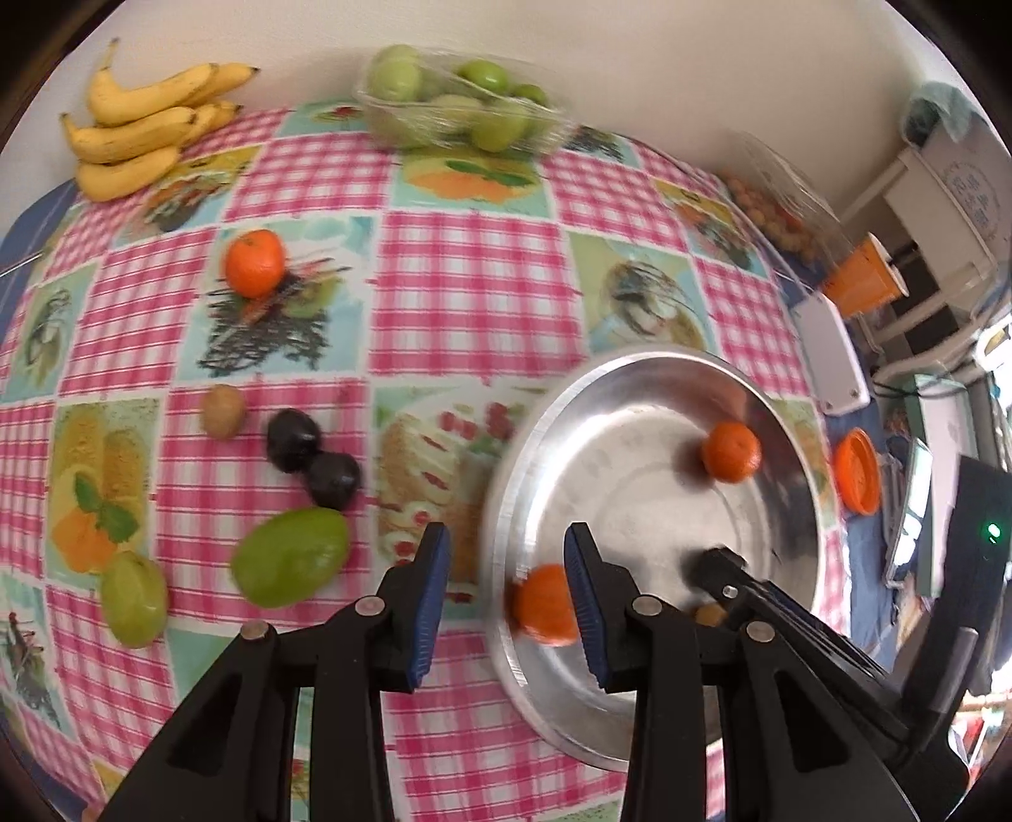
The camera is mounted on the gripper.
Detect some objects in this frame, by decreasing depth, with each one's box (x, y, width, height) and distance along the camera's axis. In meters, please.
- clear plastic fruit container: [725, 132, 128, 139]; 0.278 m
- green fruit: [471, 99, 58, 54]; 0.230 m
- green fruit: [364, 106, 77, 43]; 0.215 m
- green fruit: [429, 94, 54, 40]; 0.211 m
- metal bowl: [481, 347, 341, 424]; 0.208 m
- black plum: [304, 451, 57, 59]; 0.154 m
- black plum: [266, 408, 55, 66]; 0.152 m
- green fruit: [230, 508, 120, 100]; 0.130 m

